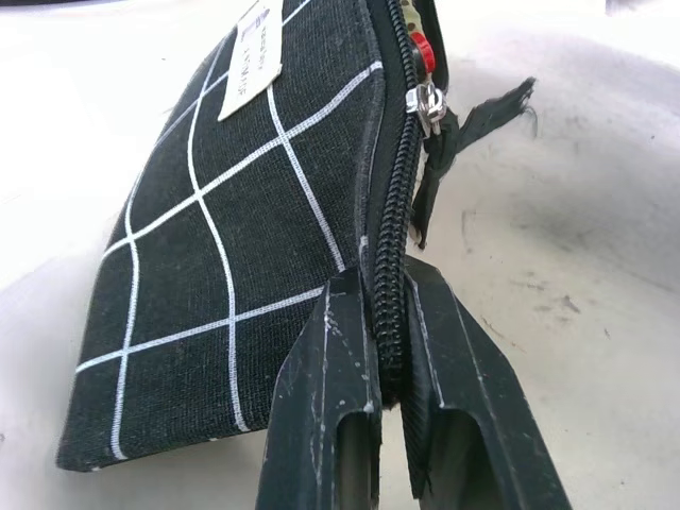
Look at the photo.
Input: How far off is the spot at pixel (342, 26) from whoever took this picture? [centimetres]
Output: I'd say 11.3 cm.
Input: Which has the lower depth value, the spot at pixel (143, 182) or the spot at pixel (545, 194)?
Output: The nearer one is the spot at pixel (143, 182).
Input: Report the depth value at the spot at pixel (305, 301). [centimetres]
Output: 10.7 cm, roughly.
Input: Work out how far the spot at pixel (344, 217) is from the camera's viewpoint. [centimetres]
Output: 10.2 cm from the camera.
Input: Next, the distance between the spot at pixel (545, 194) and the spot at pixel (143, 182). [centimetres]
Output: Just about 18.1 cm.
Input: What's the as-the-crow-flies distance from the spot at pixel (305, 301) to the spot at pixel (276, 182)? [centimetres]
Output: My estimate is 3.7 cm.
